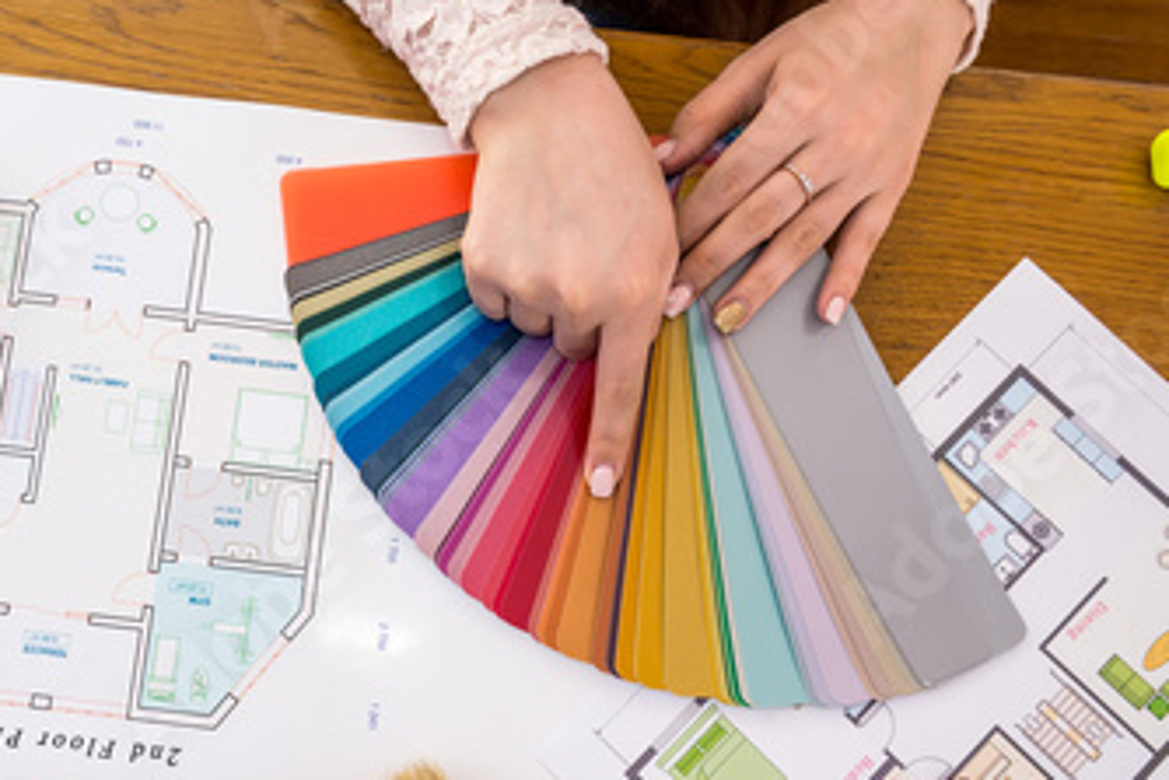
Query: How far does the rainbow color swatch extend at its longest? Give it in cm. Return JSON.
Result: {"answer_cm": 31.6}
